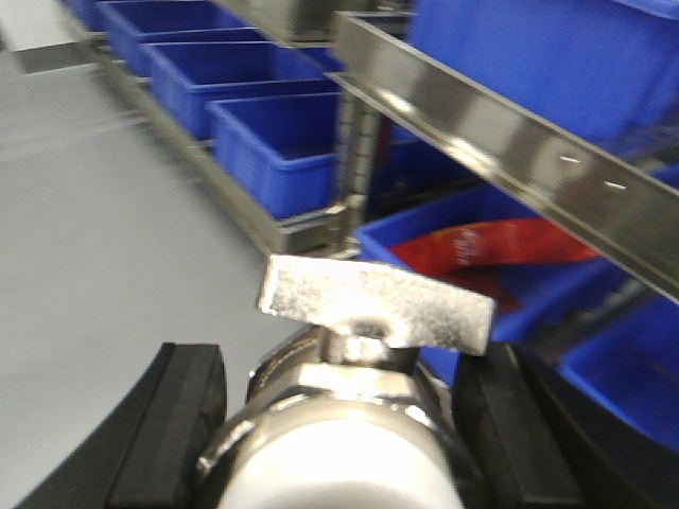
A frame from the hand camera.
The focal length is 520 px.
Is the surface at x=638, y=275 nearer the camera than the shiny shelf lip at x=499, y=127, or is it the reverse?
The surface at x=638, y=275.
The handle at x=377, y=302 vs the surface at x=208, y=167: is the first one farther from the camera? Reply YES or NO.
NO.
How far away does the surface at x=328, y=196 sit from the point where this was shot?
134.0 centimetres.
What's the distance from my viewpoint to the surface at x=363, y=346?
10.7 centimetres.
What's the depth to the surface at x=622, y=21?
52.3 centimetres.
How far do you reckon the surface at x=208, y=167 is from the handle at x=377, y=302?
139.1 centimetres.
